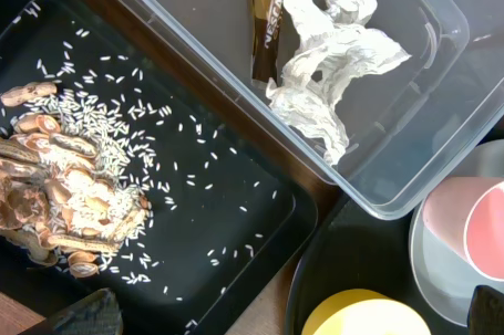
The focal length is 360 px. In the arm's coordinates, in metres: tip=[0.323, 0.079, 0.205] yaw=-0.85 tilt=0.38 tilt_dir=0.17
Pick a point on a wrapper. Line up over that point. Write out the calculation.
Wrapper: pixel (265, 30)
Spot straight below the gripper: (245, 186)
Offset right in the image ≈ 0.012 m
Offset up in the image ≈ 0.117 m
Image right, in the arm's axes = (cos(yaw), sin(yaw)) = (cos(-0.85), sin(-0.85)) = (0.660, -0.751)
Image up, in the arm's axes = (-sin(yaw), cos(yaw)) = (0.751, 0.660)
Move = offset right × image right + offset up × image up = 0.012 × (0.660, -0.751) + 0.117 × (0.751, 0.660) = (0.096, 0.068) m
New position = tip + move = (0.323, 0.079) + (0.096, 0.068) = (0.419, 0.147) m
Distance to move = √(0.096² + 0.068²) = 0.118 m
Lined up already (within 0.02 m)? 0.118 ≥ 0.02, so no
